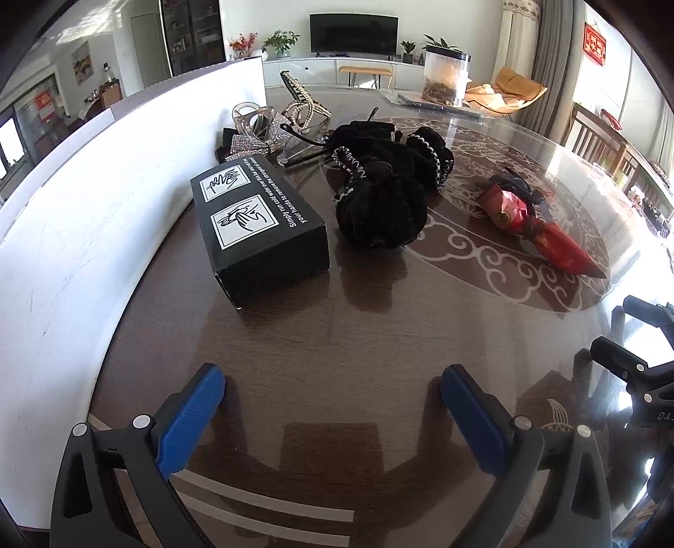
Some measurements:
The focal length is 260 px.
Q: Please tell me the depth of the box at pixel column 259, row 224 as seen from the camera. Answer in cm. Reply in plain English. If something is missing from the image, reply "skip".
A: 12.1 centimetres.
